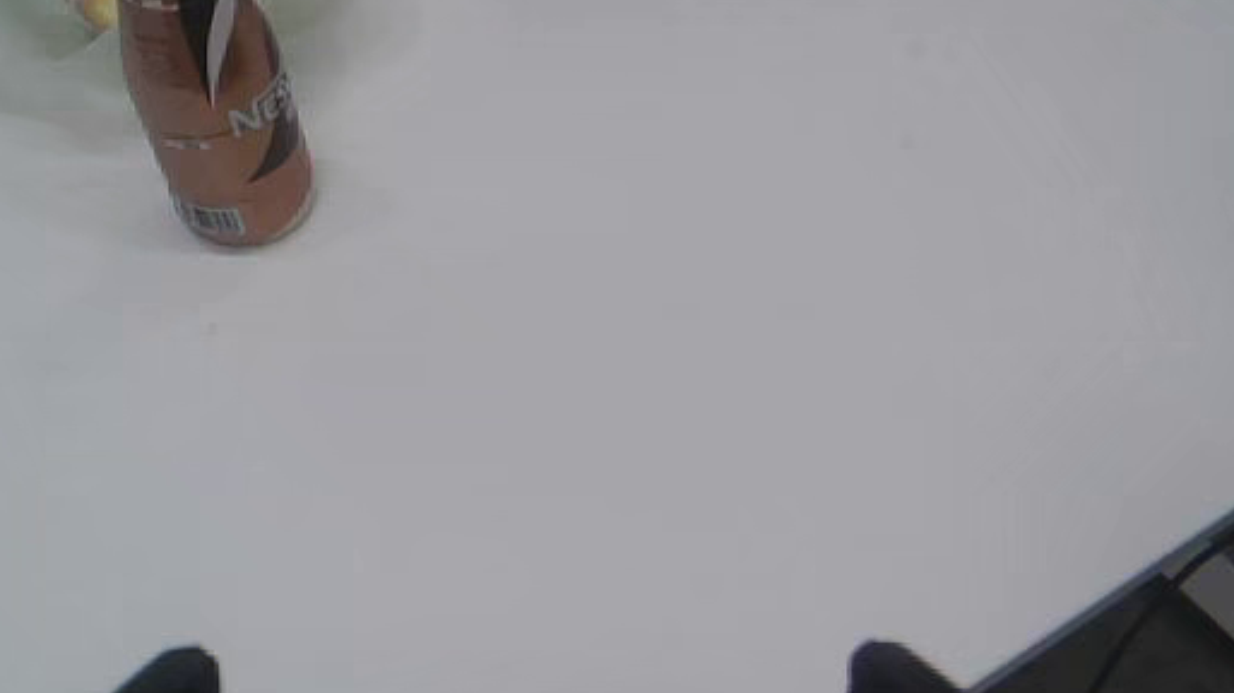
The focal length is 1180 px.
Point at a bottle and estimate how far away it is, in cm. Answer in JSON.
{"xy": [205, 70], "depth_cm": 41.2}
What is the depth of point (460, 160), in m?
0.50
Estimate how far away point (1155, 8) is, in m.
0.52
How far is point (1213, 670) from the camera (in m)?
1.24
